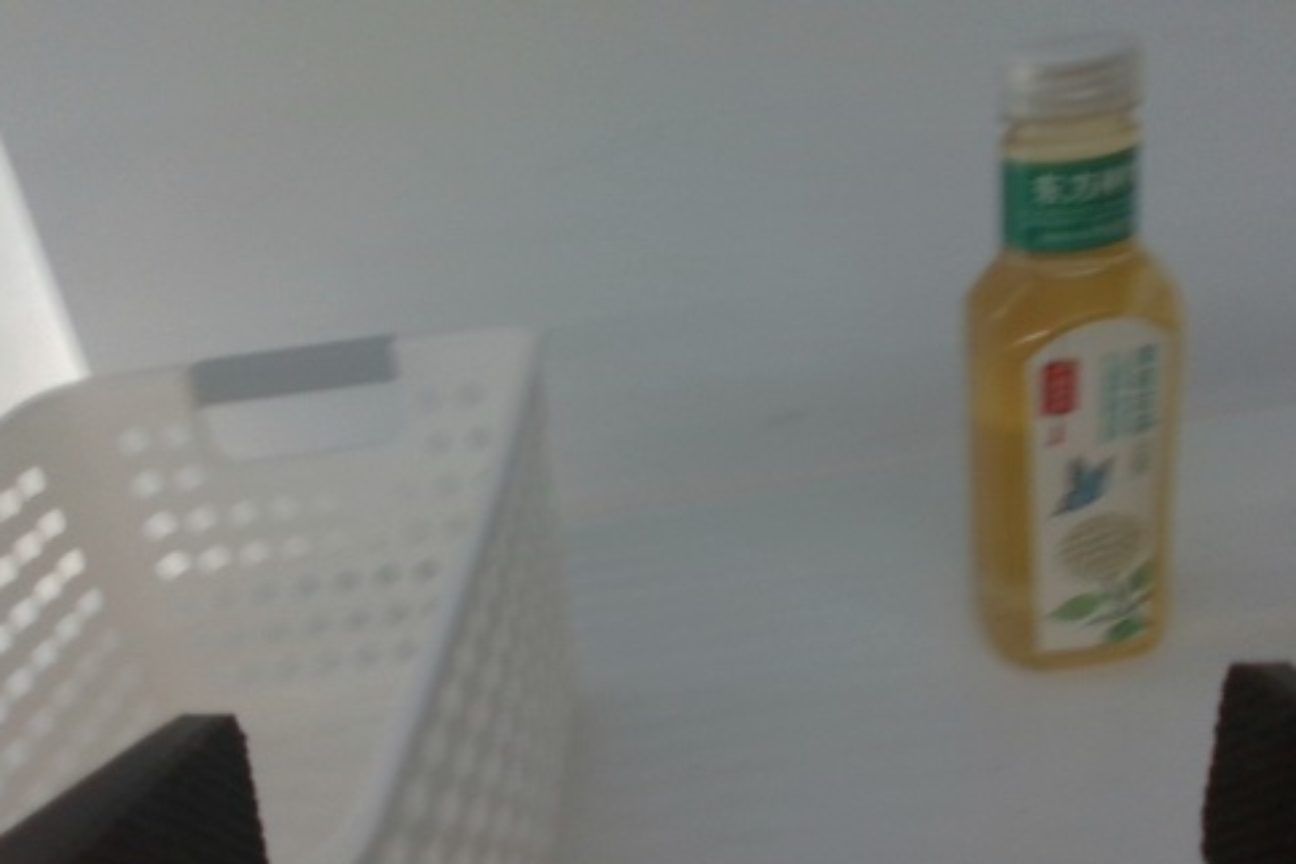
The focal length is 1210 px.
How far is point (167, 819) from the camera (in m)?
0.103
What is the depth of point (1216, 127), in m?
0.563
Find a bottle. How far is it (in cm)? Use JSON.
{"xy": [1071, 299], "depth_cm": 36.6}
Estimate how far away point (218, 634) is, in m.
0.455
